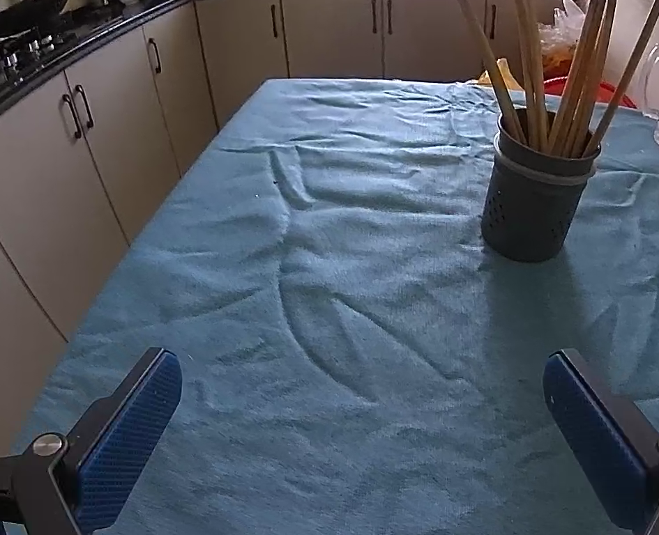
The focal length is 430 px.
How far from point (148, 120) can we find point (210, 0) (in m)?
0.558

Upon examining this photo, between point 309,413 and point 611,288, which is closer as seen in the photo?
point 309,413

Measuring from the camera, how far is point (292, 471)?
22.4 cm

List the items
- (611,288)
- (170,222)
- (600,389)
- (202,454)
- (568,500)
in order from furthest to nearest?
(170,222) → (611,288) → (202,454) → (568,500) → (600,389)

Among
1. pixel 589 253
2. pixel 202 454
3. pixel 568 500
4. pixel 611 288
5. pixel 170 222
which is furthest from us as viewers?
pixel 170 222

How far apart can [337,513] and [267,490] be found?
0.040m

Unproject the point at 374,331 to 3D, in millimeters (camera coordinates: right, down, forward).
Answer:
(30, 44, 292)

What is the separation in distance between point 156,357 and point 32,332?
1.041 metres

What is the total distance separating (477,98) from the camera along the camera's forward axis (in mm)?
552

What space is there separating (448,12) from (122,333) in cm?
145.9

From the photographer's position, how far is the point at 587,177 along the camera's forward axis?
0.266 m

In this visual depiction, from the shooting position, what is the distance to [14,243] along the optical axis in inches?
31.42

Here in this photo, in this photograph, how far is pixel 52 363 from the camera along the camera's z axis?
94.3cm

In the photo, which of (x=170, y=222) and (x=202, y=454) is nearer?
(x=202, y=454)

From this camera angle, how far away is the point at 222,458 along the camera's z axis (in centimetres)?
23.0

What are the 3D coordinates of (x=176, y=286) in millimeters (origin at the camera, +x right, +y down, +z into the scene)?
(-123, 17, 329)

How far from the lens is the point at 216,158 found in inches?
18.46

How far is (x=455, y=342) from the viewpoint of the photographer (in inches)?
10.99

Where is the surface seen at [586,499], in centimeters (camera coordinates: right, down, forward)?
(14.1, 13.8, 18.6)

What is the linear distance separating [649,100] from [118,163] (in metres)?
1.320

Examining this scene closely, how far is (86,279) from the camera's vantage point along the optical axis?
1.081m

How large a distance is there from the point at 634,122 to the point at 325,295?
547 mm

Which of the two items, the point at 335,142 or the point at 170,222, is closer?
the point at 170,222
